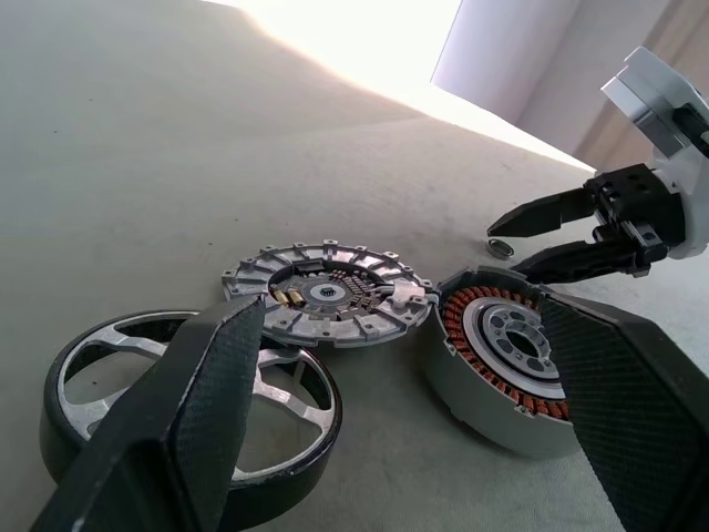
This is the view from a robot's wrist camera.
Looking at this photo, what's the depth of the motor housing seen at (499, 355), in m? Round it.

0.18 m

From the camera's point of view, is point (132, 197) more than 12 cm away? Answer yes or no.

yes

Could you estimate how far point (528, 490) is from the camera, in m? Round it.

0.17 m

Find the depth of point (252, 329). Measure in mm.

95 mm

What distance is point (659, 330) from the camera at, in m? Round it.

0.07 m

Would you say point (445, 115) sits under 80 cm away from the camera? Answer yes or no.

yes

